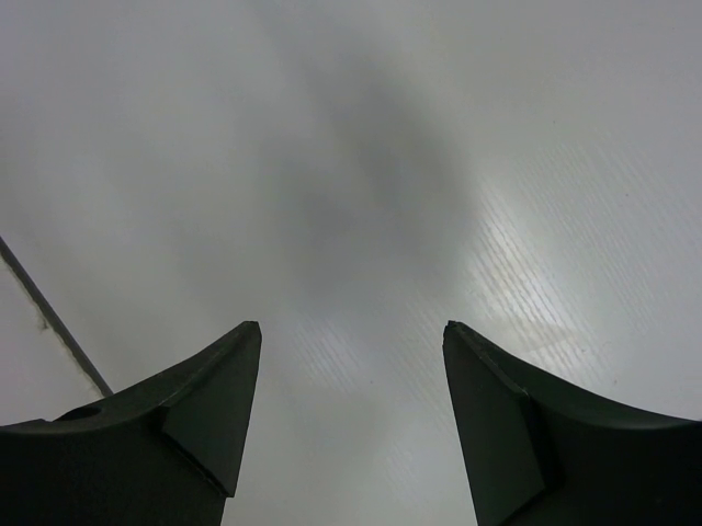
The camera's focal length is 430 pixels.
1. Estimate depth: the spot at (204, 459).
9.5 cm.
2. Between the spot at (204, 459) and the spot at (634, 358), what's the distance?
28.9 cm.
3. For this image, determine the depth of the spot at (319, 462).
33.8 cm.
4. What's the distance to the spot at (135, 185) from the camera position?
32.7 cm.
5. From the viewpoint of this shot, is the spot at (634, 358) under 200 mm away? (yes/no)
No.
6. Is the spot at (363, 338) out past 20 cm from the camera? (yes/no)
Yes.
